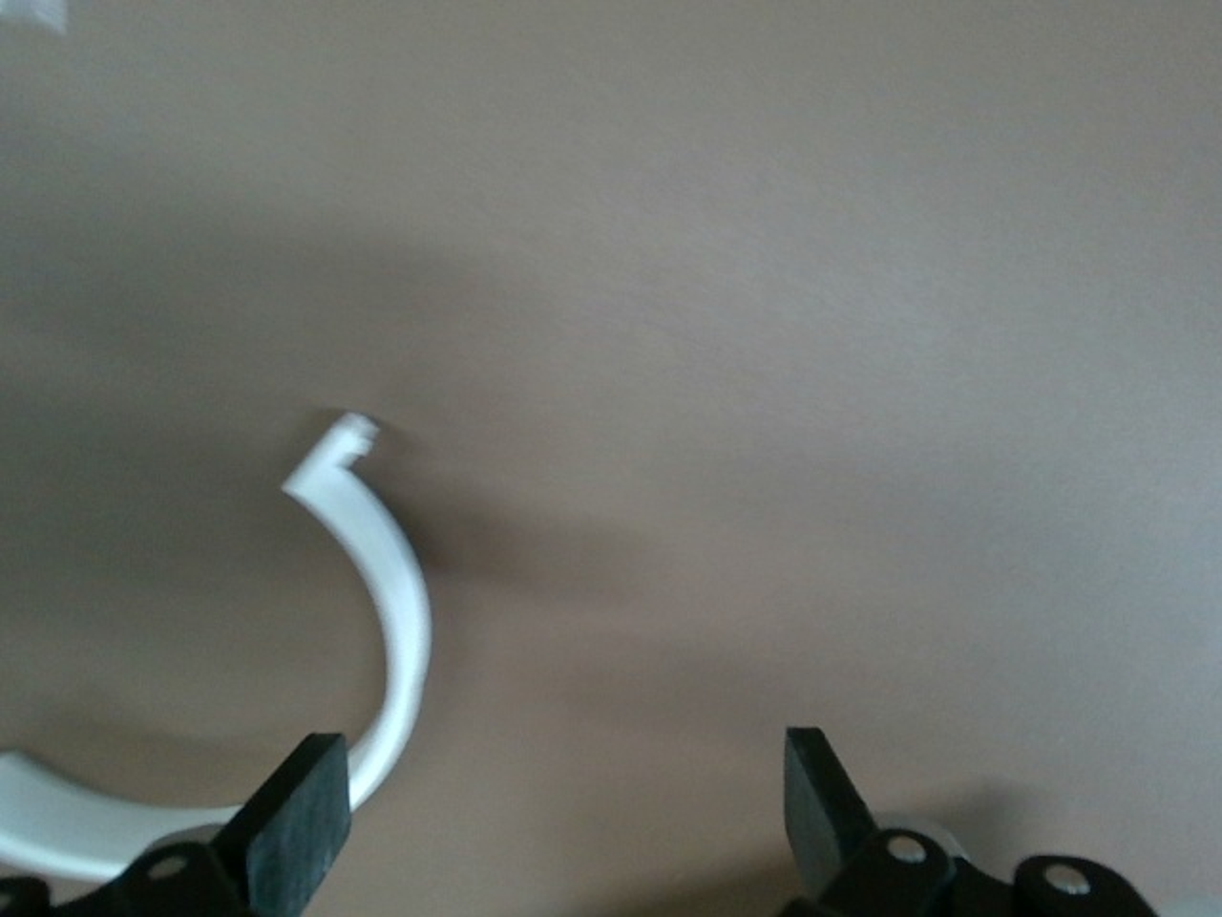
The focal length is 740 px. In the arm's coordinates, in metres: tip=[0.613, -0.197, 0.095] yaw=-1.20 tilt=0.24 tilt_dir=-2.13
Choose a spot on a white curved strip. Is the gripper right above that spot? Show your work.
White curved strip: pixel (62, 830)
Going straight down, the gripper lands at: (543, 564)
Error right in the image: about -0.165 m
Error up in the image: about -0.075 m
Image right, in the arm's axes = (cos(yaw), sin(yaw)) = (cos(-1.20), sin(-1.20)) = (0.362, -0.932)
Image up, in the arm's axes = (-sin(yaw), cos(yaw)) = (0.932, 0.362)
Move = error right * image right + error up * image up = -0.165 * (0.362, -0.932) + (-0.075) * (0.932, 0.362) = (-0.130, 0.127) m
Goal = tip + move = (0.613, -0.197) + (-0.130, 0.127) = (0.483, -0.070) m
Length of the move = sqrt((-0.130)^2 + 0.127^2) = 0.182 m
Lined up (within 0.02 m)? 0.182 >= 0.02, so no
